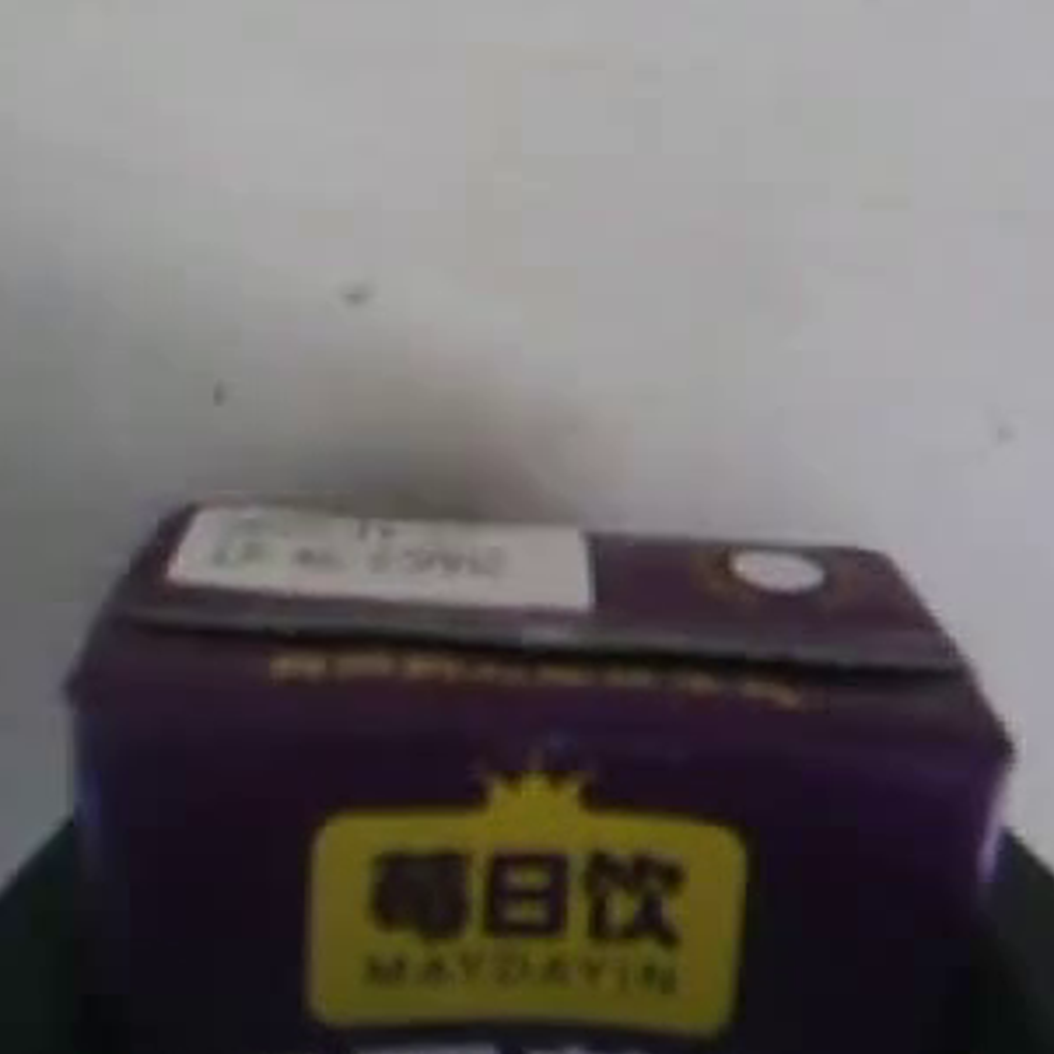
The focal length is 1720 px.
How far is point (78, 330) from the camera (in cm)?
12.0
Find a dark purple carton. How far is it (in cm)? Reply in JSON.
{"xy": [541, 1020], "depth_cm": 8.8}
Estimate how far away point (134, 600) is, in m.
0.091
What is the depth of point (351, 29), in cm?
11.3
